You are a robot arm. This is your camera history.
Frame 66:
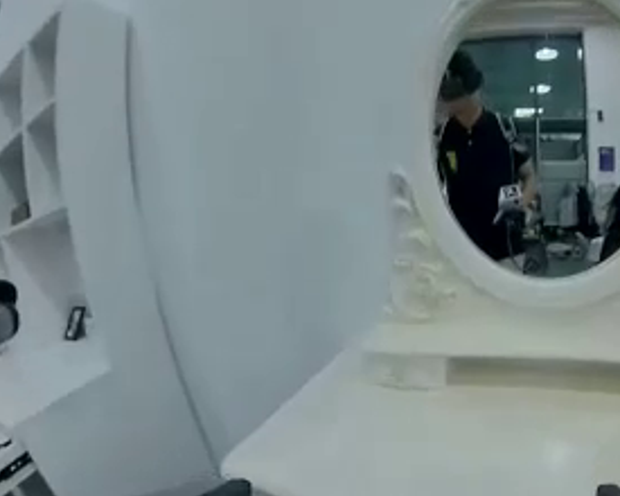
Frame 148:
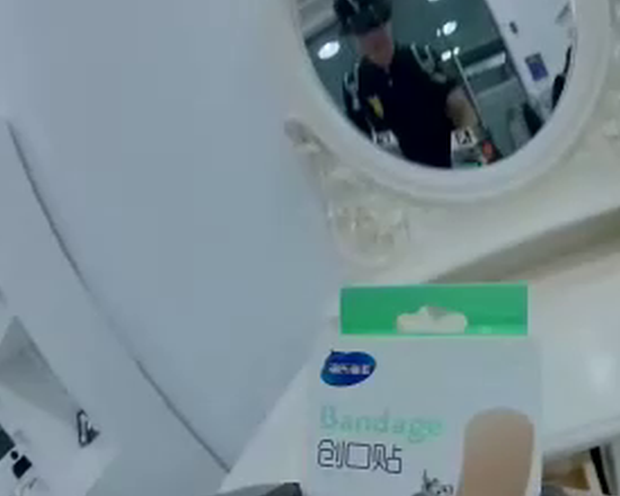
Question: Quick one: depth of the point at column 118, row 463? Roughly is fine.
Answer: 38 inches

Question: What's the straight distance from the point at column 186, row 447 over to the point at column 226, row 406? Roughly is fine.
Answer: 10 inches

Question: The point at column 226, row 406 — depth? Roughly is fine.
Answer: 42 inches

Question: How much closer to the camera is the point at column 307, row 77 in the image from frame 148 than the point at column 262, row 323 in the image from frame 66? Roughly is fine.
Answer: 15 inches

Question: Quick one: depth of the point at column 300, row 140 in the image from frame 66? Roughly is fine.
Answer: 34 inches

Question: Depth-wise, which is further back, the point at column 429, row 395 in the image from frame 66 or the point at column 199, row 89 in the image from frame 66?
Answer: The point at column 199, row 89 in the image from frame 66

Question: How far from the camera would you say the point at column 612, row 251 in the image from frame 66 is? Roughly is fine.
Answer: 20 inches

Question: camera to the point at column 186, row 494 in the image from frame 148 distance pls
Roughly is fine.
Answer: 40 inches

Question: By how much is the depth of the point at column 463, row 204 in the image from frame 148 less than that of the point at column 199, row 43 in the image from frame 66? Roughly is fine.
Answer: 17 inches

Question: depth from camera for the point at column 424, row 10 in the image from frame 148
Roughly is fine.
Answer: 22 inches

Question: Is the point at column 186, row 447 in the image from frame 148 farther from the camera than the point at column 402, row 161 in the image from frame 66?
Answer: Yes

